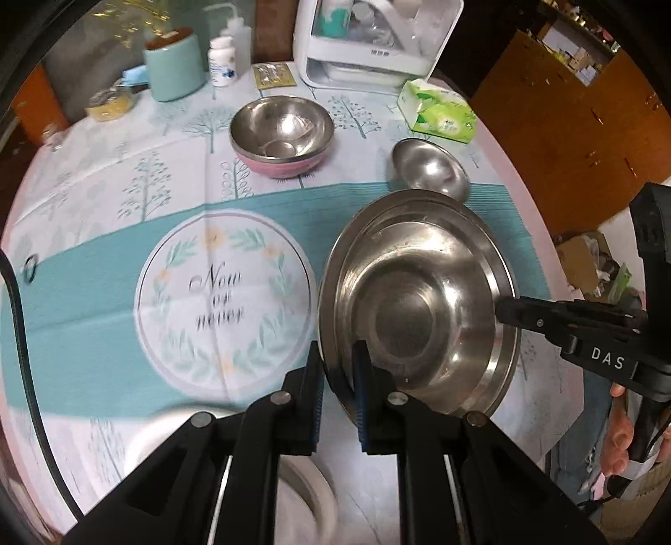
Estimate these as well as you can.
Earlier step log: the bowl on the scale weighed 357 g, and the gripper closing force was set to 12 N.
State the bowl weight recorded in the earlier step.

The recorded bowl weight was 357 g.

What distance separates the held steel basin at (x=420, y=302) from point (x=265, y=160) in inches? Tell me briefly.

Estimated: 7.7in.

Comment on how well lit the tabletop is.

The tabletop is brightly lit and easy to make out.

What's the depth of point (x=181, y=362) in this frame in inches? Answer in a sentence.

I'd say 8.4in.

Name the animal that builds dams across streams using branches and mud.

The beaver builds dams across streams using branches and mud.

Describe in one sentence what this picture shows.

Black gripper jaws and a second hand-held gripper are at a large shiny metal basin over a table with a patterned cloth, with smaller bowls and household items nearby.

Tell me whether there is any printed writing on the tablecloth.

Yes, there is writing inside a round design on the cloth.

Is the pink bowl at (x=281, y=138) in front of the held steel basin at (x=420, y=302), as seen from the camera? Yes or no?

no

